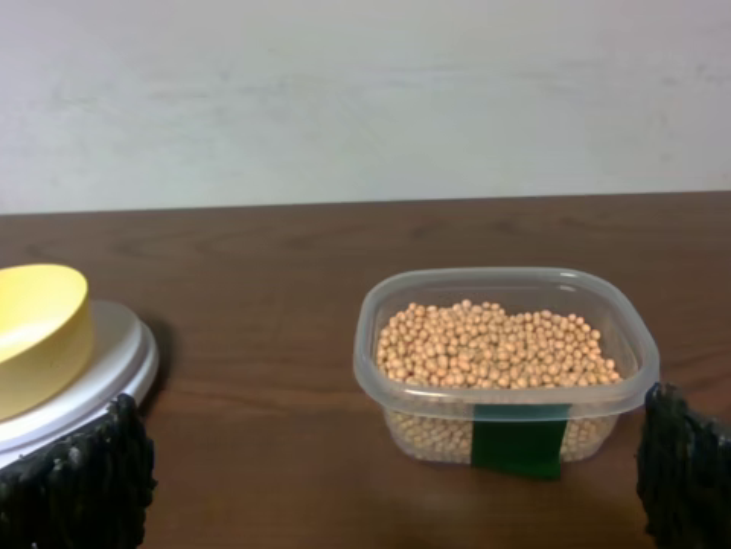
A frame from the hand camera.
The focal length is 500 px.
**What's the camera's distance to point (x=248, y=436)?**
approximately 31.6 centimeters

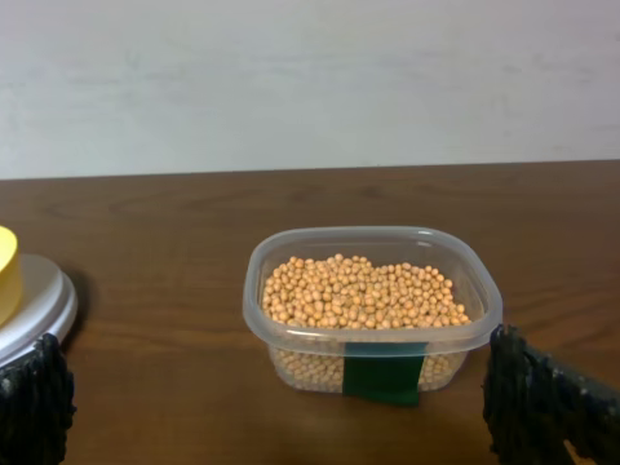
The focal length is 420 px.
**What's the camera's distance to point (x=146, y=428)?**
approximately 26.3 centimeters

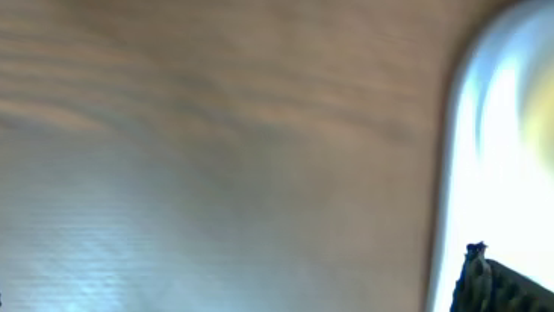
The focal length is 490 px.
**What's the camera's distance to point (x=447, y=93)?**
approximately 31.8 centimeters

